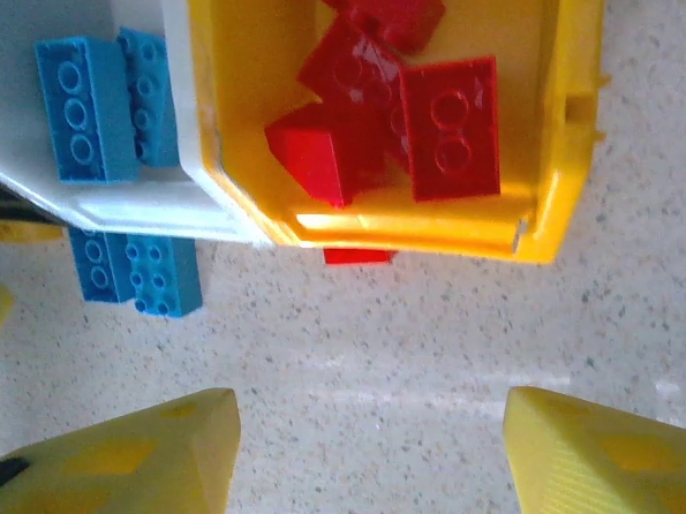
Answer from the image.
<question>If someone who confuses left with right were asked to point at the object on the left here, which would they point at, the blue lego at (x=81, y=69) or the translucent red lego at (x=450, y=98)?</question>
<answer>The translucent red lego</answer>
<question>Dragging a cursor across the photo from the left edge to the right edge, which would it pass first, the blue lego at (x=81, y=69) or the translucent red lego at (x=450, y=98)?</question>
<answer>The blue lego</answer>
